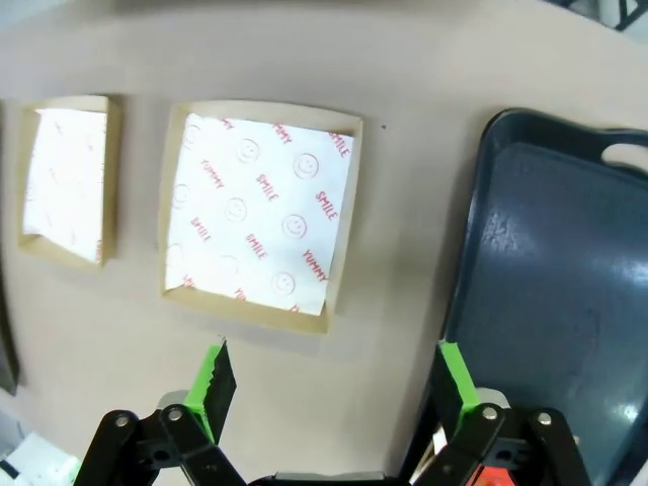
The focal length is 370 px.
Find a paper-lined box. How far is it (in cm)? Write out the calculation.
Location: (258, 213)
Opposite edges: (239, 319), (270, 102)
Size in pixels = √((270 - 239)² + (319 - 102)²) = 219 px
True size ≈ 15.7 cm
Depth = focal length · true size / size in pixels = 370 · 15.7 / 219 = 26.5 cm
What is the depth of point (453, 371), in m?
0.11
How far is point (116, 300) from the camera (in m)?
0.30
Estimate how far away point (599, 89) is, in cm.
20.2
